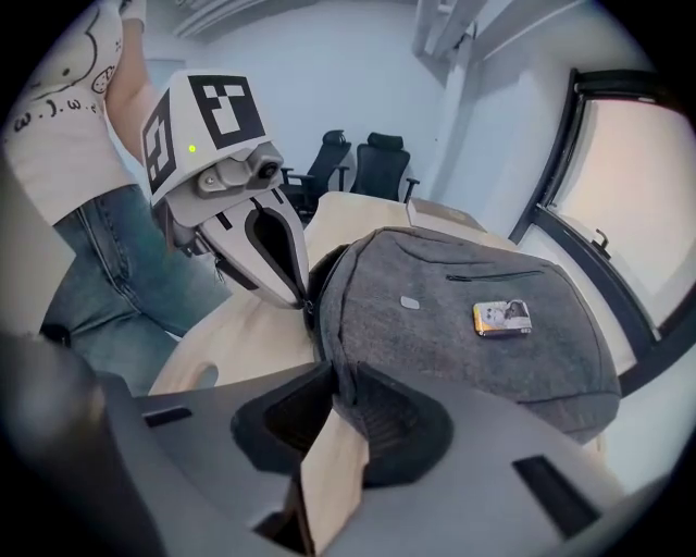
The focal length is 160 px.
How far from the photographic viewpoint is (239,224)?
0.347 ft

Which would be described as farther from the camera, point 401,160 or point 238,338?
point 401,160

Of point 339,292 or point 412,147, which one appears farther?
point 412,147

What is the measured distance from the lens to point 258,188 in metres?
0.118

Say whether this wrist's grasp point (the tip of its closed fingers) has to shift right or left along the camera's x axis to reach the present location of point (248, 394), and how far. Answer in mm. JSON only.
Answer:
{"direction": "left", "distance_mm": 35}

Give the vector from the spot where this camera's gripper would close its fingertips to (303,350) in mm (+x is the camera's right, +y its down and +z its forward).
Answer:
(-38, 19, 54)

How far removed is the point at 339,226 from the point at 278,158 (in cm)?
25.5

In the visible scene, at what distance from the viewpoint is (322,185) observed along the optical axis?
134.9 cm

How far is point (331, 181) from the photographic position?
4.513 feet

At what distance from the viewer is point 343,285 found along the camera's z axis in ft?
0.560

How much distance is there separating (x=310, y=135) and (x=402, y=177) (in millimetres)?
1067

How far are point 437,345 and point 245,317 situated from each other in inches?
8.40

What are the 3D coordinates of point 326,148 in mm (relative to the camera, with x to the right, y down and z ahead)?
(-201, -1306, 1344)

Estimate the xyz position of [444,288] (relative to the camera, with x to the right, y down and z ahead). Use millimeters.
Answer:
(130, 10, 202)

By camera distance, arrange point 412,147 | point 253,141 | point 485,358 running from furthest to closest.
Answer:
point 412,147 → point 485,358 → point 253,141

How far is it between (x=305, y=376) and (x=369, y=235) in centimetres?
21.1

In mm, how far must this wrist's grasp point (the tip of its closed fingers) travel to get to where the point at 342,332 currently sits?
36

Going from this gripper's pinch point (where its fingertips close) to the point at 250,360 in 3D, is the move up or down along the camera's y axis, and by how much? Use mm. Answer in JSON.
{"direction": "down", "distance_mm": 28}

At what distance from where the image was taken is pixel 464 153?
2.947 ft

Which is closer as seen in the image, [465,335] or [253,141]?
[253,141]

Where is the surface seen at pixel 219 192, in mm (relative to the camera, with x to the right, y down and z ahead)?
(-86, -60, 85)

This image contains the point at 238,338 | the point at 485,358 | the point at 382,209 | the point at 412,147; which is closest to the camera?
the point at 485,358

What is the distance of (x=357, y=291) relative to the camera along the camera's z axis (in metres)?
0.175

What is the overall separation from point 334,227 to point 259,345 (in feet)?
0.908

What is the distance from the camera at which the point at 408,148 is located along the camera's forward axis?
124.6 cm

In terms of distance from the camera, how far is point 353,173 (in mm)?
1450

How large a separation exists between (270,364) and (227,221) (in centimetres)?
13.5
